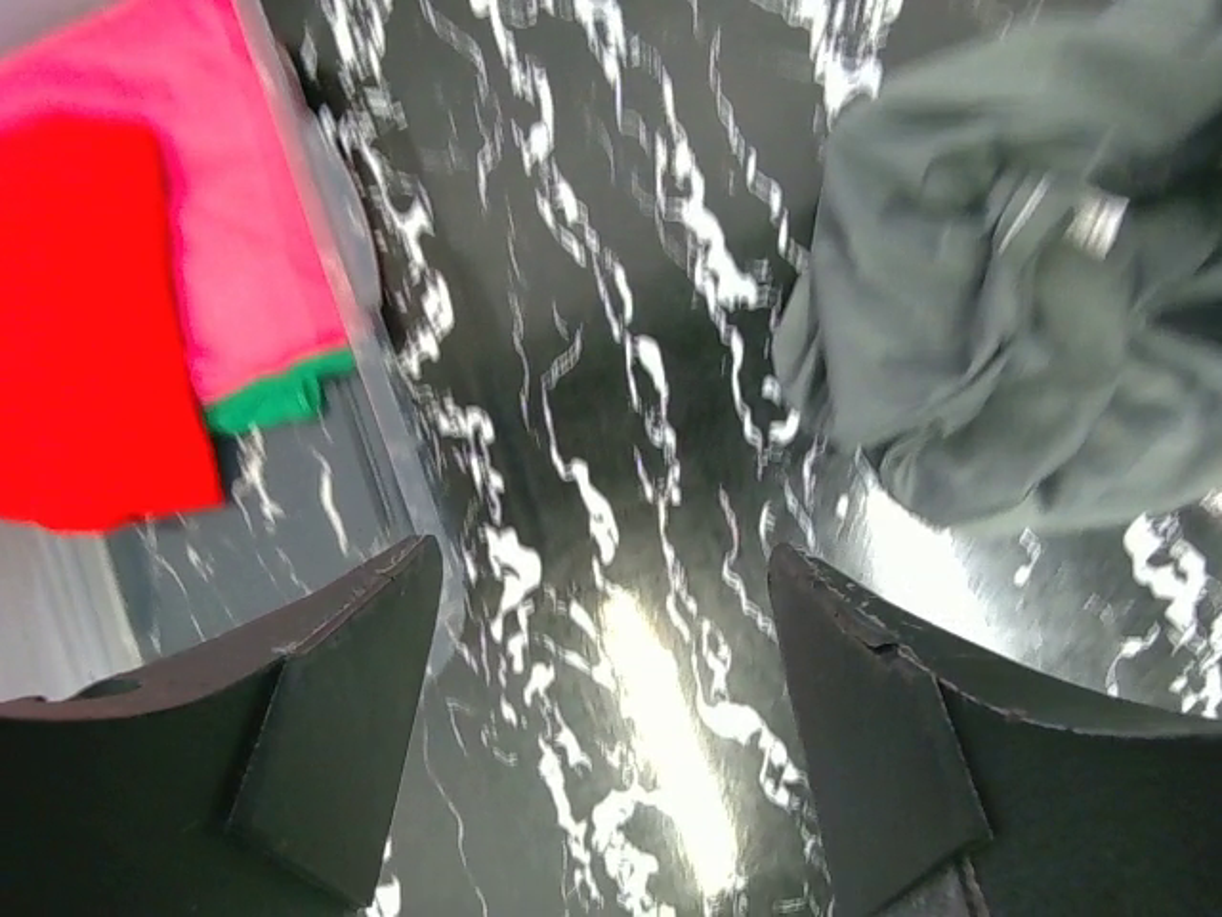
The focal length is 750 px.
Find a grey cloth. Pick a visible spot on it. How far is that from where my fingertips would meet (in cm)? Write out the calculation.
Where the fingertips would meet: pixel (604, 562), depth: about 14.9 cm
Grey cloth: pixel (999, 325), depth: about 31.8 cm
Forward = object depth - fingertip depth = 31.8 - 14.9 = 16.9 cm
Right of the fingertips: about 16.8 cm
Down from the fingertips: about -7.9 cm
Total distance = sqrt(forward^2 + right^2 + down^2) = sqrt(16.9^2 + 16.8^2 + (-7.9)^2) = 25.1 cm
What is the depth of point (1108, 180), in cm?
32.5
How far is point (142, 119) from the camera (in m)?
0.388
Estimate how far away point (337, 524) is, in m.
0.421
